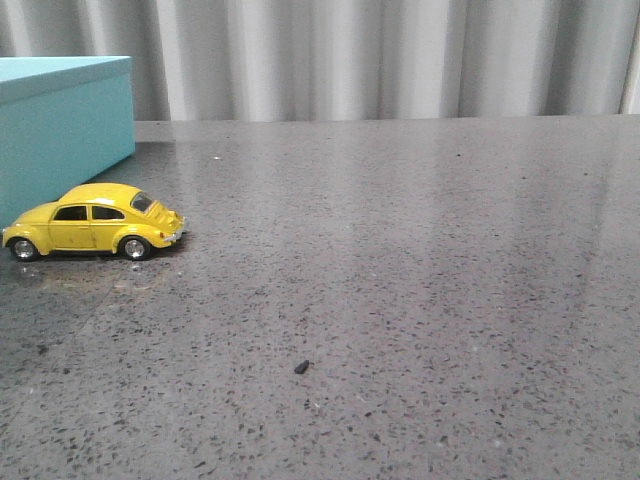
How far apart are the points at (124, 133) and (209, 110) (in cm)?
25.0
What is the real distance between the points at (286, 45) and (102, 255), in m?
0.514
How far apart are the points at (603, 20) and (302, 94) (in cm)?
43.5
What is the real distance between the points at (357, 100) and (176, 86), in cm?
26.3
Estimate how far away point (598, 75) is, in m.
0.698
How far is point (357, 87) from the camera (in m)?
0.708
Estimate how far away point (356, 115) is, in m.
0.718
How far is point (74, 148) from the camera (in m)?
0.427
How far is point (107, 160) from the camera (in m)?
0.483
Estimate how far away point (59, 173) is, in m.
0.406
